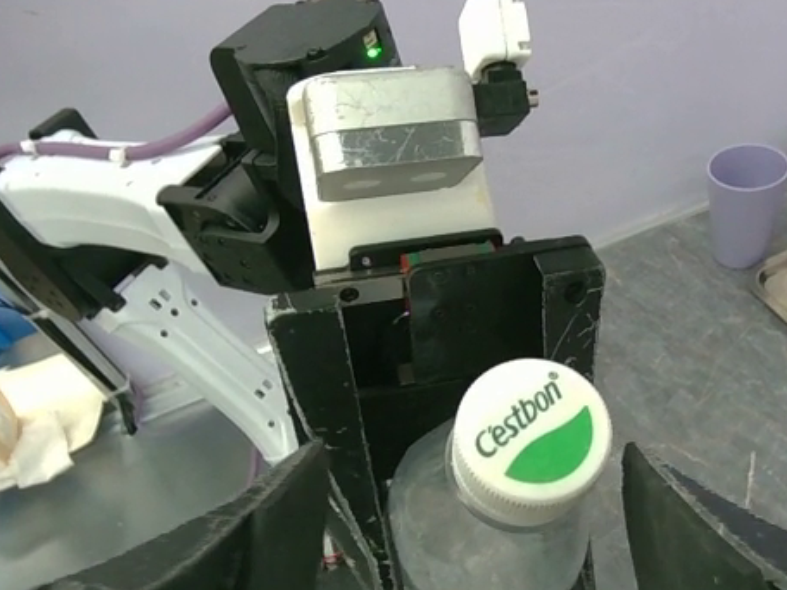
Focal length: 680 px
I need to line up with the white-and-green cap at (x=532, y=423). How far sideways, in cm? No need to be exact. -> Right 1 cm
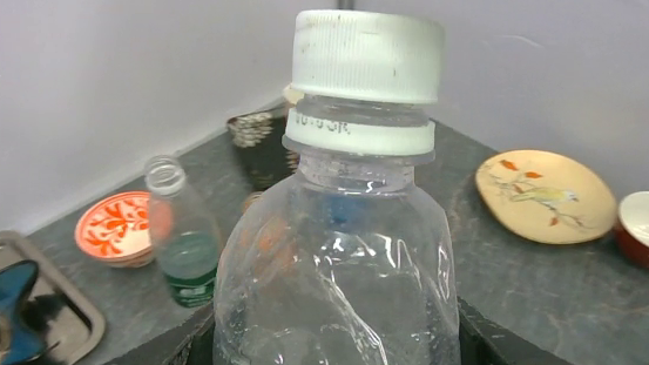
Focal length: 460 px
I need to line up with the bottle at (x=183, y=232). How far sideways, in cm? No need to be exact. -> Left 15 cm
